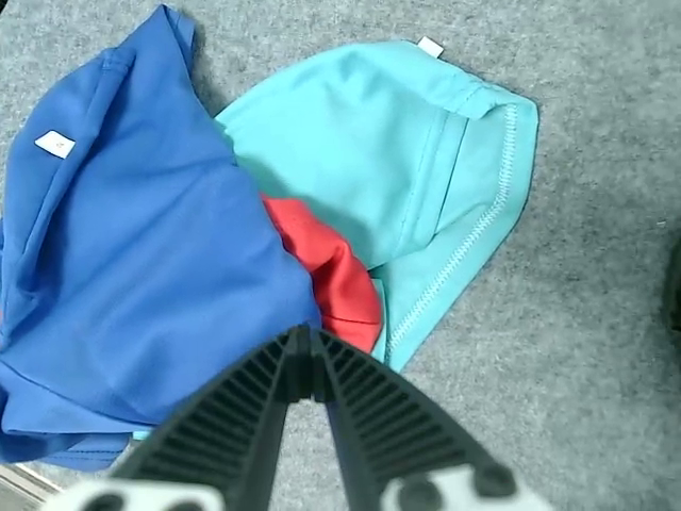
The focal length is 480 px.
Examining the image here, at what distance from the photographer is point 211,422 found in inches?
3.72

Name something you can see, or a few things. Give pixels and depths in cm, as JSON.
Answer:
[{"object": "small red shirt", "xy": [335, 287], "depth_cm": 21.6}, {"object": "royal-blue knit shirt", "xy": [128, 244], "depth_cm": 21.8}]

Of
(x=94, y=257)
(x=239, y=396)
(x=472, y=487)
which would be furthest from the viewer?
(x=94, y=257)

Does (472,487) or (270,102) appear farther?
(270,102)

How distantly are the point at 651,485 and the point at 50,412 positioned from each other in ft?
0.974

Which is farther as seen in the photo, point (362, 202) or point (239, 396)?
point (362, 202)

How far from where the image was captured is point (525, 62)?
0.778ft

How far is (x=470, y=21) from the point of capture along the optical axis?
24.0 centimetres

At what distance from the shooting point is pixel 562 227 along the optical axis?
0.243 metres

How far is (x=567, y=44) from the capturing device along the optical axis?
0.235m

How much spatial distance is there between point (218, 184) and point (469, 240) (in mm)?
124

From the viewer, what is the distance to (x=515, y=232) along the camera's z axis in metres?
0.244

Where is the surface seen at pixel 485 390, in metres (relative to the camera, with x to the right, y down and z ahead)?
(0.080, 0.073, 0.253)

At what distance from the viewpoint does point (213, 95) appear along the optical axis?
0.262 m

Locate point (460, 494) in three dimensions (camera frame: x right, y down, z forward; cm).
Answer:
(1.9, 3.6, 7.2)

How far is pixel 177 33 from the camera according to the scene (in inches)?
10.10

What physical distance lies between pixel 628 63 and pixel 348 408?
229 millimetres

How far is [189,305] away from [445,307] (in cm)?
12.3
